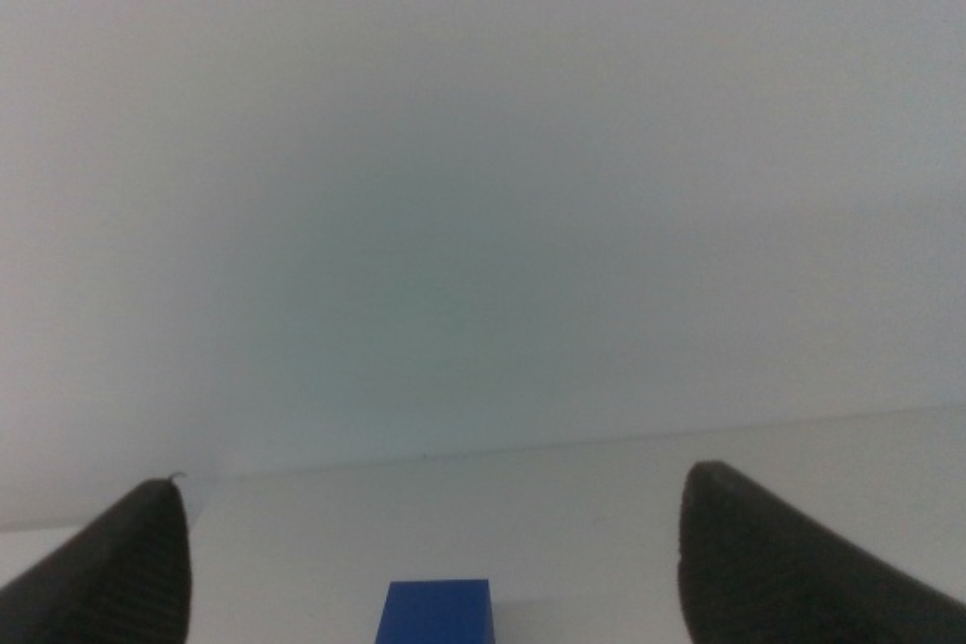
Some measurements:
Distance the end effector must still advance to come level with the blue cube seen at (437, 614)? around 208 mm
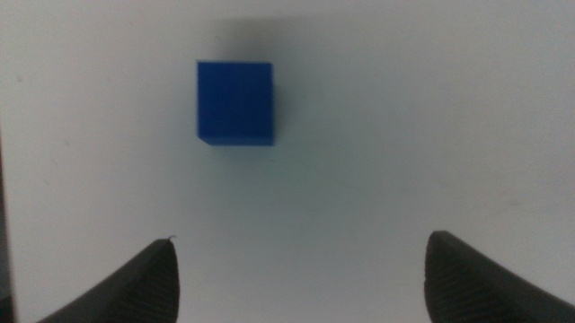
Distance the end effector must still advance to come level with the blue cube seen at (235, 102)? around 157 mm
